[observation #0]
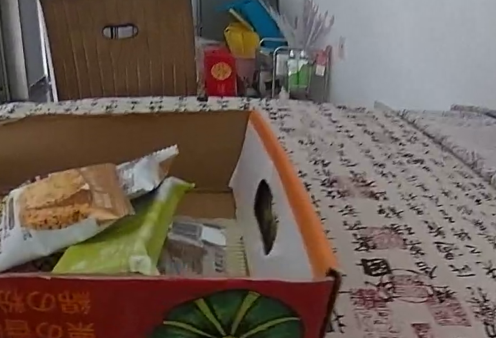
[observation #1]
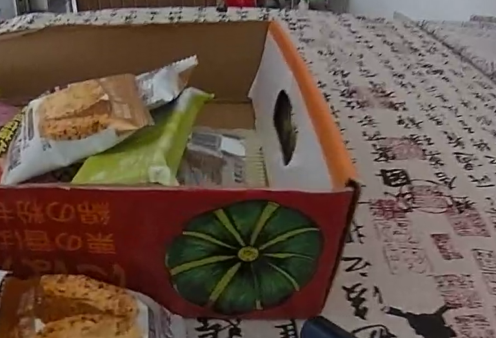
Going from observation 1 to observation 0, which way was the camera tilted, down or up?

Up

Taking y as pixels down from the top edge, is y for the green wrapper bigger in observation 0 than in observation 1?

Yes

